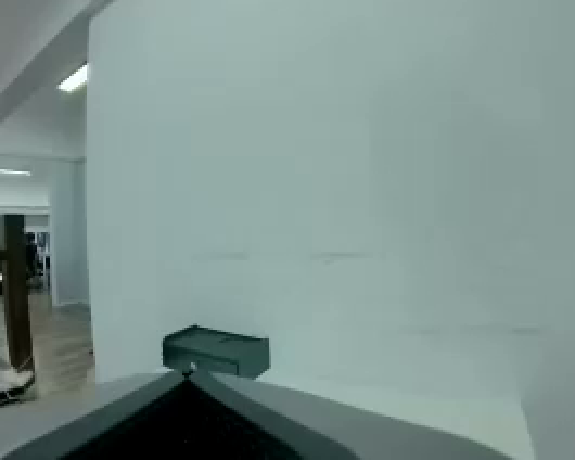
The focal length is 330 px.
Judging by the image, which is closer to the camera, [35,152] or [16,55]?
[16,55]

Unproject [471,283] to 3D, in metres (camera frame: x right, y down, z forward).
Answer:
(0.344, 0.097, 0.602)

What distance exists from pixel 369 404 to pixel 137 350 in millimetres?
755

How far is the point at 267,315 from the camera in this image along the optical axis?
786 mm

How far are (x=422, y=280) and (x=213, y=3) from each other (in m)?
0.899

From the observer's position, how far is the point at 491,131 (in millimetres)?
578

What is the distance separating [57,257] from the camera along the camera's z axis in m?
3.649

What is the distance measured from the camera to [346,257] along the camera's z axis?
706 millimetres

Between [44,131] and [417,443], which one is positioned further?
[44,131]

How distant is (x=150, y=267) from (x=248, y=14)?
797 millimetres

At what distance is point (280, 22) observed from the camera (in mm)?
741

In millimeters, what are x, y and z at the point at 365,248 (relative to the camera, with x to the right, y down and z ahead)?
(160, 37, 687)

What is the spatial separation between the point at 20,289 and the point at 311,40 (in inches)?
90.56

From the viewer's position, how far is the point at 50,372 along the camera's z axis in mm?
2052

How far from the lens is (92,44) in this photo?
1092 millimetres

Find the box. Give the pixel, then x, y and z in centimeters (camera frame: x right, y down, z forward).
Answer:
(215,352), at (-15.5, 28.4, 71.9)

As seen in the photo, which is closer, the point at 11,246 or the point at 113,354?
the point at 113,354

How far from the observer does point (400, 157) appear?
2.136 ft
